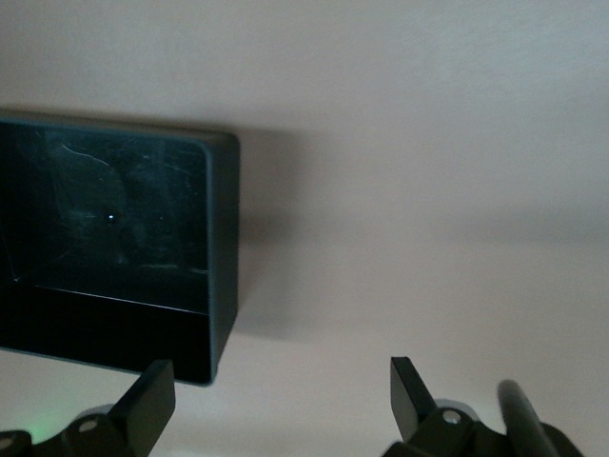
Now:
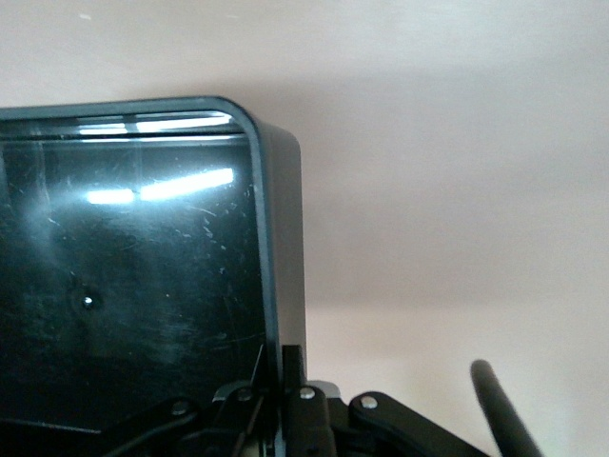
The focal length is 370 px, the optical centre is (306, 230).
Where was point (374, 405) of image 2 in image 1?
on the gripper
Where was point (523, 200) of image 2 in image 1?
out of view
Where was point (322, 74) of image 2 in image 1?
[556, 61]
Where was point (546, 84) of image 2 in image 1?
out of view
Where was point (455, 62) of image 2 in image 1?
out of view
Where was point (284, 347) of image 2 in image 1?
on the gripper
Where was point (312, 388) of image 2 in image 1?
on the gripper
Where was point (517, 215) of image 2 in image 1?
out of view
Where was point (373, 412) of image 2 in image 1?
on the gripper
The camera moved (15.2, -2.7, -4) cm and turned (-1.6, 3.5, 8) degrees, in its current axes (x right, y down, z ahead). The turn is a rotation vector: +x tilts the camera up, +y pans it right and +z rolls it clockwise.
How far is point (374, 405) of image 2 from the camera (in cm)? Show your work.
Match in image 1: it moves with the camera, so can't triangulate
Estimated depth ≈ 10.8 cm
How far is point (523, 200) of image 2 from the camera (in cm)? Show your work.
Match in image 1: out of view, so can't triangulate
Estimated depth ≈ 39.5 cm
